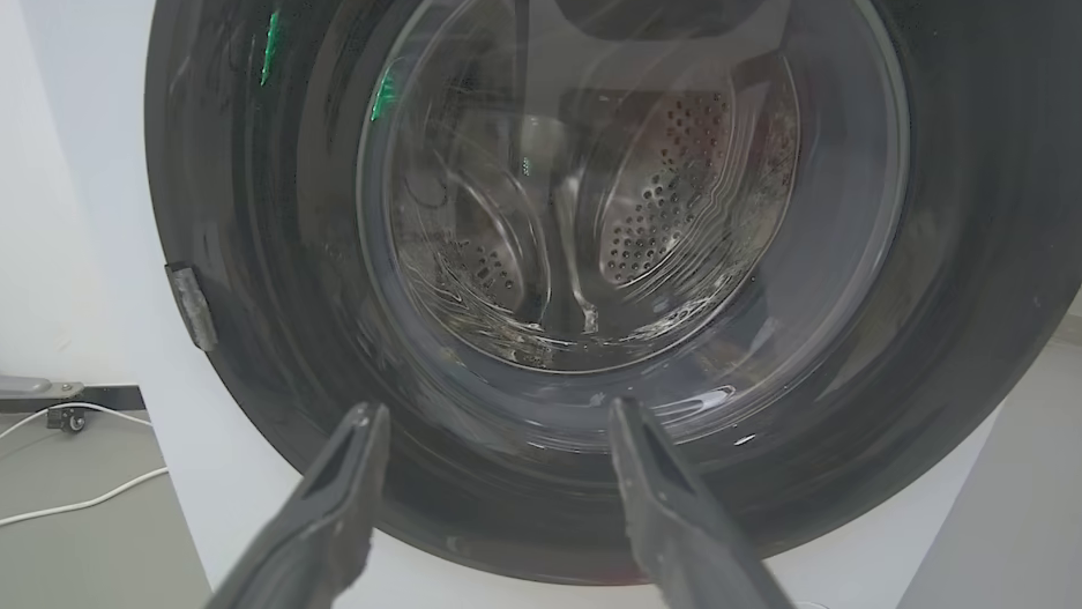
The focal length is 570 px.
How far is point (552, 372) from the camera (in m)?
0.437
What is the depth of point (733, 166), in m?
0.370
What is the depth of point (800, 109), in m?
0.335
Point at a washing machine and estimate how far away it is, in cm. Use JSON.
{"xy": [471, 275], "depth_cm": 39.4}
